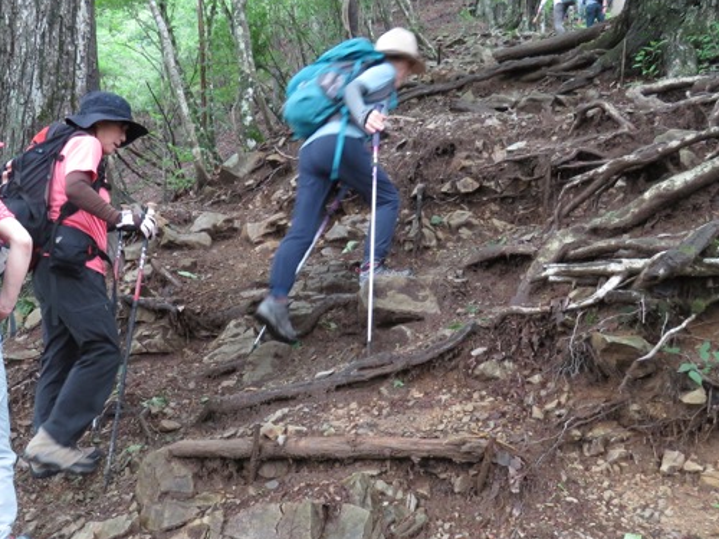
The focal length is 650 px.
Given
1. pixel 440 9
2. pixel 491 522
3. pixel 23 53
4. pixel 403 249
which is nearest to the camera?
pixel 491 522

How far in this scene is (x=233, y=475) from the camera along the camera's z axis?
12.6ft

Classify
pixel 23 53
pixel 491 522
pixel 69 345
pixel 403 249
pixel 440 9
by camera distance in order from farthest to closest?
pixel 440 9 > pixel 403 249 > pixel 23 53 > pixel 69 345 > pixel 491 522

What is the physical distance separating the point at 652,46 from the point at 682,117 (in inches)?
79.1

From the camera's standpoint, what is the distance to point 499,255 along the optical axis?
18.3 ft

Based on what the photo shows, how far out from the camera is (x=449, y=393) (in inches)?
171

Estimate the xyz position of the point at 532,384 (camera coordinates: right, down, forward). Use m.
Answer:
(1.06, 0.72, 4.15)

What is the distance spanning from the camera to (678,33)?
26.4 feet

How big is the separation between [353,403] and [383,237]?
1617 mm

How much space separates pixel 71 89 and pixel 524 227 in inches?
169

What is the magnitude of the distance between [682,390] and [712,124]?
3.28m

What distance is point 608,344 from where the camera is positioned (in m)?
3.89

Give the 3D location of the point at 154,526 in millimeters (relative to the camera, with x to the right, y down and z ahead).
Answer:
(-1178, 1481, 3552)

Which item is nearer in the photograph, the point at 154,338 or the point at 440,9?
the point at 154,338

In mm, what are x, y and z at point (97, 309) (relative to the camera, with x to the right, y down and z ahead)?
(-1638, 250, 3912)

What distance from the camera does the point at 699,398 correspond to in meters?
3.61

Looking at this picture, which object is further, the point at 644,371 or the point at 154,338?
the point at 154,338

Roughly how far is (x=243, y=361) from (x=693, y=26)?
254 inches

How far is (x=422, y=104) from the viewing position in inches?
387

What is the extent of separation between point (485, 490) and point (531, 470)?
0.88 feet

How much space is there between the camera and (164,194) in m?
10.8

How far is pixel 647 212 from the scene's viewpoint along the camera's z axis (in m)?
5.05

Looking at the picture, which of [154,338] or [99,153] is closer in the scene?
[99,153]
